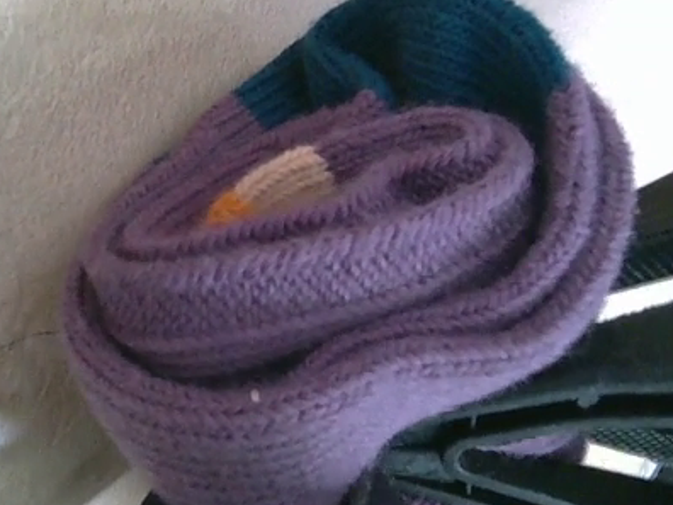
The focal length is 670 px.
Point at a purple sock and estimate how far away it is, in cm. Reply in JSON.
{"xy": [349, 327], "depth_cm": 6.6}
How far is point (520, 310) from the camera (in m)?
0.065
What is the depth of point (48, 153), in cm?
8.3
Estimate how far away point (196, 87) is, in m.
0.097
